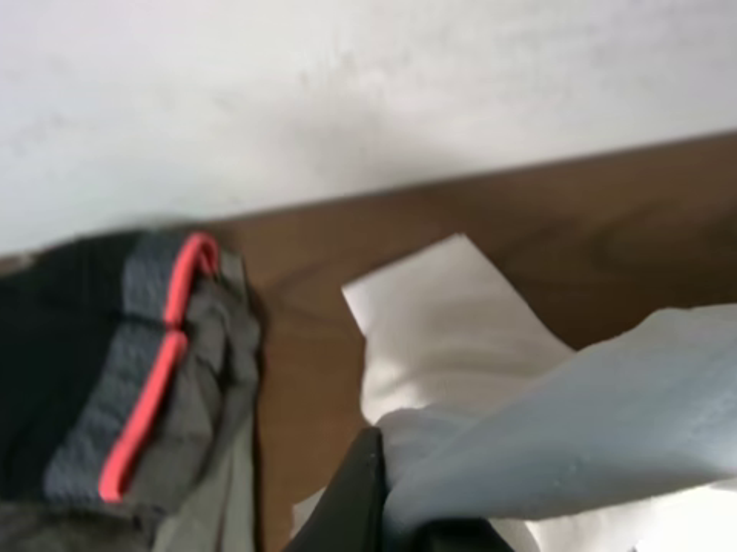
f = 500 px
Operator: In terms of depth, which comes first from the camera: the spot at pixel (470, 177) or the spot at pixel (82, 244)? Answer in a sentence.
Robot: Pretty sure it's the spot at pixel (82, 244).
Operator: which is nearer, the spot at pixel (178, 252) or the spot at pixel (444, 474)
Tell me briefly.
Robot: Closer: the spot at pixel (444, 474)
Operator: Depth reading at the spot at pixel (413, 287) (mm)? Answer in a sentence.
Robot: It's roughly 432 millimeters from the lens.
